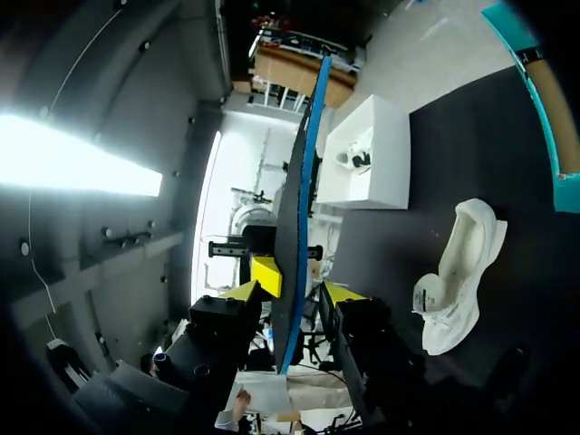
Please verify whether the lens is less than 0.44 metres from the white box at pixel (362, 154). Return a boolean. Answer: False
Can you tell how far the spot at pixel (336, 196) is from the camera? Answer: That's 0.77 metres.
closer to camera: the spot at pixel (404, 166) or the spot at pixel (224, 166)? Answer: the spot at pixel (404, 166)
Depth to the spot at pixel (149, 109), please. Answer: Somewhere near 2.26 metres.
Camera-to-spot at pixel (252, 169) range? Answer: It's roughly 4.58 metres from the lens.
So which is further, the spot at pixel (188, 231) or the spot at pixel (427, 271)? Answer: Farther: the spot at pixel (188, 231)
